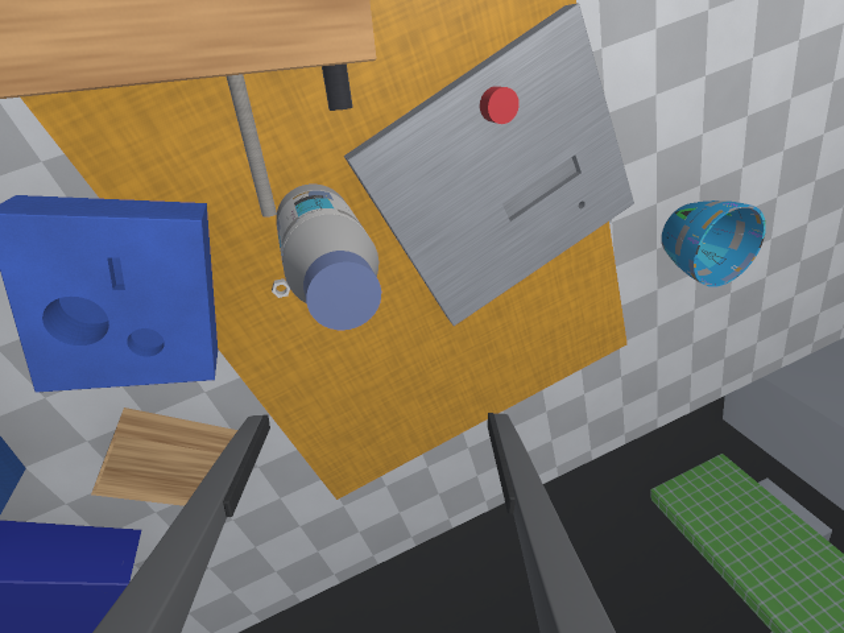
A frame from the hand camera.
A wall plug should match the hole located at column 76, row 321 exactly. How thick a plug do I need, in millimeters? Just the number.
27
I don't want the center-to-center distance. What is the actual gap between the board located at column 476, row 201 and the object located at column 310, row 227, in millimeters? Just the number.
14
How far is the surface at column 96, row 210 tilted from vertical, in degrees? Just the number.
0
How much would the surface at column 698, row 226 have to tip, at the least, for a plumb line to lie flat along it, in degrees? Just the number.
5
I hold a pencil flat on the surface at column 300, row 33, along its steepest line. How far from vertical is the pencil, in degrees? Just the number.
90
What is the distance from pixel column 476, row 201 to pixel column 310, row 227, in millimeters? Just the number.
122
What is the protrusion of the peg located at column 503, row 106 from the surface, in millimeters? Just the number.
11
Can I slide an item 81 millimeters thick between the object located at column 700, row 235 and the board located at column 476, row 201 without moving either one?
no
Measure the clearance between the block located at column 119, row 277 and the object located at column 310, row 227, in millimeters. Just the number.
36
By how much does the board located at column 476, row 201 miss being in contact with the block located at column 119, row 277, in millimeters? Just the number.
79
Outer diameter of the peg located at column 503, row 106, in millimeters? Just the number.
18
